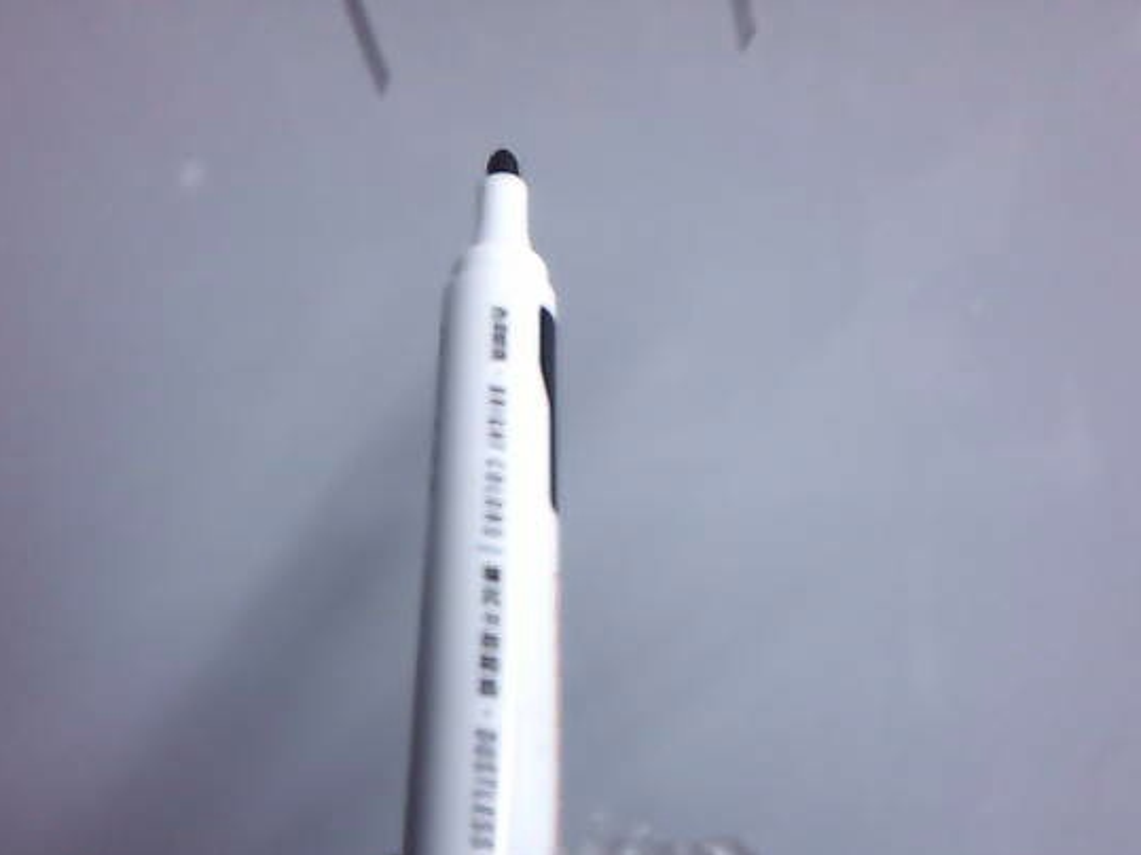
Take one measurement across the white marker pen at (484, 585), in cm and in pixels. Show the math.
Physical size ≈ 1.5 cm
Edges: (425, 581), (560, 592)
Size in the image = √((560 - 425)² + (592 - 581)²) = 135 px
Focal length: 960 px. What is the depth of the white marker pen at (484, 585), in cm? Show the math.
Depth = focal length · physical size / size in the image = 960 · 1.5 / 135 = 10.7 cm
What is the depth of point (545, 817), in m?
0.094
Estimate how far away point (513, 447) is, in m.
0.108
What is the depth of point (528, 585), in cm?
10.1
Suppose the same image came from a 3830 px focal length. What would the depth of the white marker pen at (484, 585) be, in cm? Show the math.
Depth = focal length · physical size / size in the image = 3830 · 1.5 / 135 = 42.6 cm
